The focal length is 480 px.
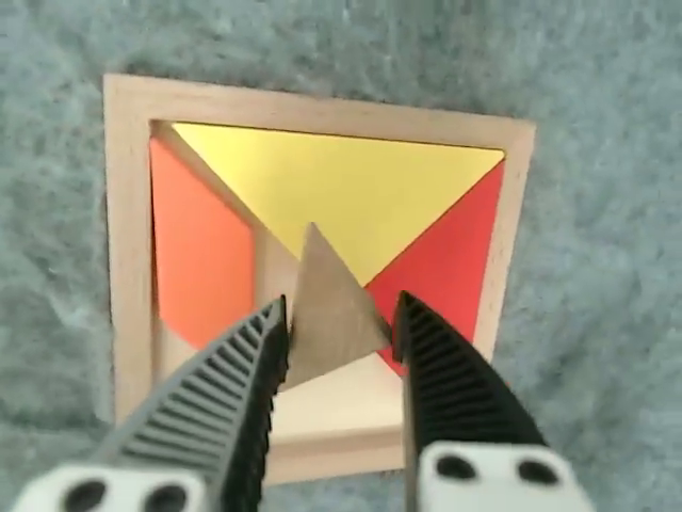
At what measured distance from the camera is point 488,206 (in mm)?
150

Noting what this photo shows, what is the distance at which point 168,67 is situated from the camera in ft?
0.409

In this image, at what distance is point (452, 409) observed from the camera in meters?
0.087

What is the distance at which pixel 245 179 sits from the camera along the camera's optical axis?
0.420 feet

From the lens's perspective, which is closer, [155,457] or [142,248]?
[155,457]

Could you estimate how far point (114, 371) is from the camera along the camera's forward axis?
0.141 metres

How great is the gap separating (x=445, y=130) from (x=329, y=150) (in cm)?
3.6

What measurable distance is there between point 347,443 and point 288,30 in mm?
129

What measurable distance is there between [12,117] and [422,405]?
0.385ft

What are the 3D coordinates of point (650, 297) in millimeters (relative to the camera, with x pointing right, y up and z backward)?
(122, -16, -190)

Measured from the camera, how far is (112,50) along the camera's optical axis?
12.0 cm

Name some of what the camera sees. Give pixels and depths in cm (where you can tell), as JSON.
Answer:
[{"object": "yellow triangle", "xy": [341, 186], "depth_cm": 13.5}, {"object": "red triangle", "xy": [448, 277], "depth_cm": 15.3}, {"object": "small tan triangle", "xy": [325, 321]}, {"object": "tray", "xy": [320, 106], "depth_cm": 12.9}]

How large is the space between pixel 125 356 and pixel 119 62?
0.077m

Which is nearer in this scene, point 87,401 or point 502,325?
point 87,401

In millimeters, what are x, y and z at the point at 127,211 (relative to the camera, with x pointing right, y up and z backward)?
(-54, 11, -123)

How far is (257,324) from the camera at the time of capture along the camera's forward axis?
0.113 m

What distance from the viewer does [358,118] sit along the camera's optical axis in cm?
13.3

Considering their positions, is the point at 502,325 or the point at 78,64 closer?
the point at 78,64
